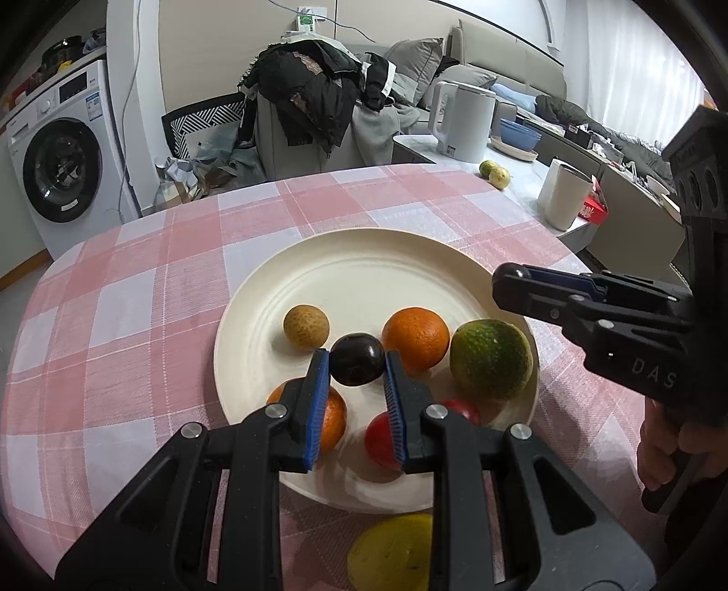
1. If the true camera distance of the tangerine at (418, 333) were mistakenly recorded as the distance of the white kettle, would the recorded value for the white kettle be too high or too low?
too low
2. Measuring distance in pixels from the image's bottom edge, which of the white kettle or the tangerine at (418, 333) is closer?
the tangerine
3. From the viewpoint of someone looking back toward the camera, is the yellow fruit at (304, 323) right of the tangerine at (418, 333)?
yes
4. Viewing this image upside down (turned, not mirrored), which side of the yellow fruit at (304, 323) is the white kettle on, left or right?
left
